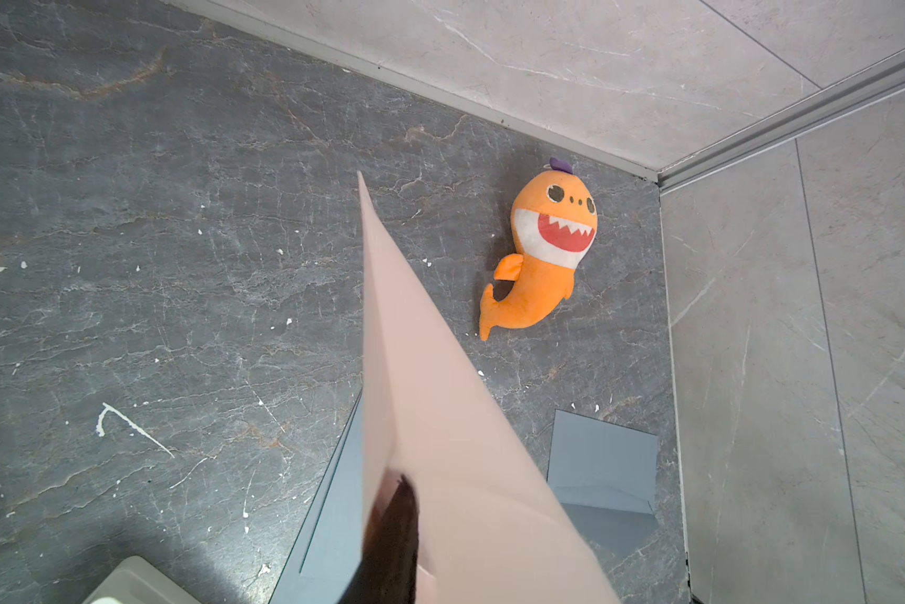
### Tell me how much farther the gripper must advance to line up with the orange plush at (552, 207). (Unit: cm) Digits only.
37.7

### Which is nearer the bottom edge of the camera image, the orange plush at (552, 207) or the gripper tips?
the gripper tips

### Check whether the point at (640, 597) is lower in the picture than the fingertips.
yes

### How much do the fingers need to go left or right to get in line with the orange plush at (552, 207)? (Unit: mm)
129 to the right

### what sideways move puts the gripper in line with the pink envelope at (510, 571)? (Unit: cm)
1.2 to the right

